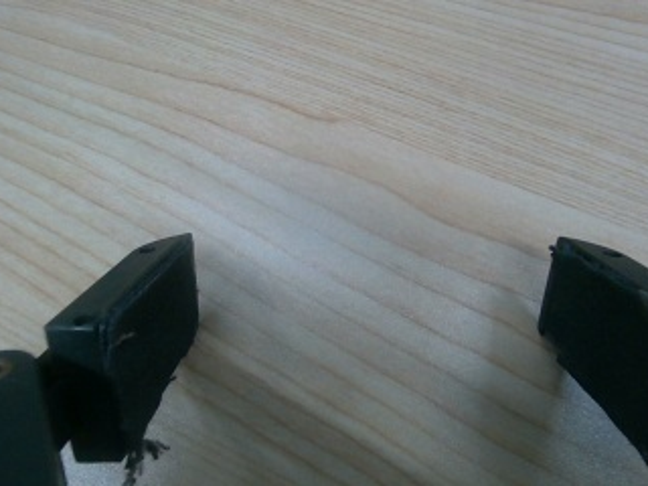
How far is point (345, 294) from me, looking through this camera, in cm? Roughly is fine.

11 cm

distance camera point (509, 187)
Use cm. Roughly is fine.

12 cm

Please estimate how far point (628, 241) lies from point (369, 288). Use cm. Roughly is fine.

7 cm

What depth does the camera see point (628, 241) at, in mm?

114 mm

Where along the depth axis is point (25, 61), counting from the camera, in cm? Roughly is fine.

14 cm

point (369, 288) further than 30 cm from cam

no

